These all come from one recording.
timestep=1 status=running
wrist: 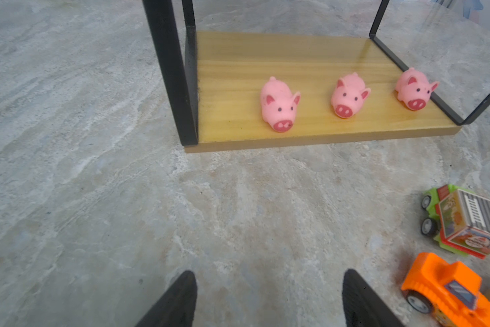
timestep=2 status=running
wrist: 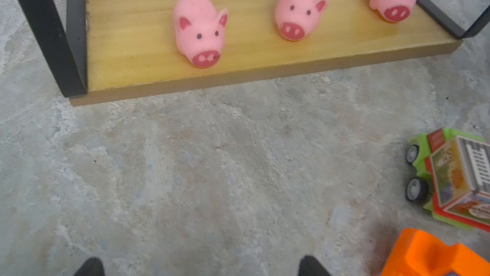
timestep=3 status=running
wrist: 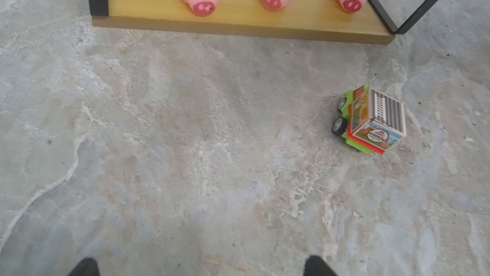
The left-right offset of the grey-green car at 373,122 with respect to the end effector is one hundred twelve millimetres to the right.
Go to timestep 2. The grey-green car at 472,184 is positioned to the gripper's right.
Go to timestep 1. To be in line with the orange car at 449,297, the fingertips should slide one hundred one millimetres to the right.
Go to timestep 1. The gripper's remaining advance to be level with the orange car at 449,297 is fifteen millimetres.
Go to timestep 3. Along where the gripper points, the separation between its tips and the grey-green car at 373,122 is one hundred three millimetres.
